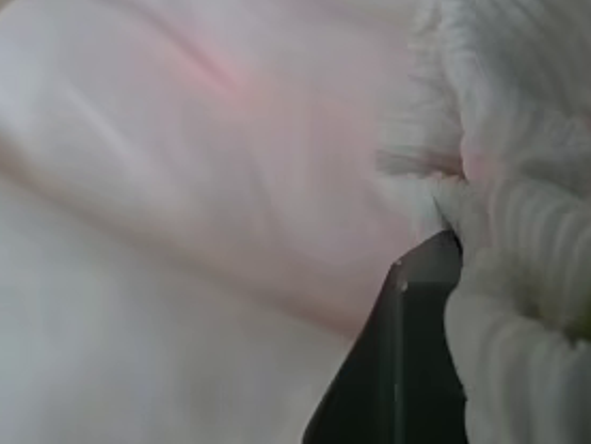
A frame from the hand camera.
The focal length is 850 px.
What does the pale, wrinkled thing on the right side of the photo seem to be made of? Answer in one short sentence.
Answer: It seems to be made of soft fabric.
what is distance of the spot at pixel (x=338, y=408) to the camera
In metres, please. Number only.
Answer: 0.065
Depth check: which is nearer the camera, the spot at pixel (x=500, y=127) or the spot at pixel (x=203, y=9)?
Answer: spot at pixel (x=500, y=127)
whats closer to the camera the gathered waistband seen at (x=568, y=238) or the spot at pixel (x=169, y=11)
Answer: gathered waistband seen at (x=568, y=238)
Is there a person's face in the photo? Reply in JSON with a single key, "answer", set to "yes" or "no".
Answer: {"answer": "no"}
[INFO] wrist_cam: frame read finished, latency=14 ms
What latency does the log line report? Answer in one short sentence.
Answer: The log line reports a latency of 14 ms.
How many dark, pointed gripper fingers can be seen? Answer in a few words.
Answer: Just one
